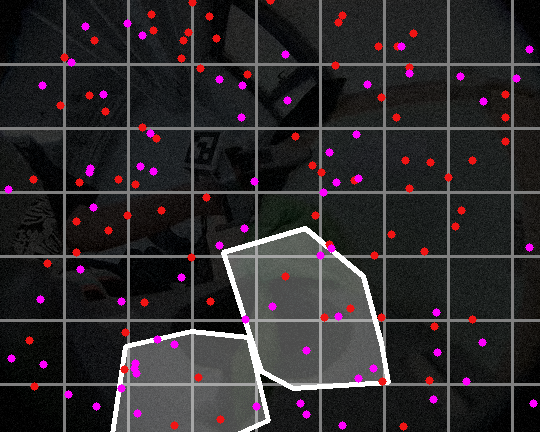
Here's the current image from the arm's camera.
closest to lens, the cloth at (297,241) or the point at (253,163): cloth at (297,241)
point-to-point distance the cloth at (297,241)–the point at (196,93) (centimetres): 244
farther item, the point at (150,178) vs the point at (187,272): point at (150,178)
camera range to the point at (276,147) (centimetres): 18
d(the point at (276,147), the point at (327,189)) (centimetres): 9
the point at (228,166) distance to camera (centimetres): 17
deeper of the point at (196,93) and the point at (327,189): point at (196,93)
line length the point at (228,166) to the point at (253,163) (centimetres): 4
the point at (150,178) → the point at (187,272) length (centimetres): 166
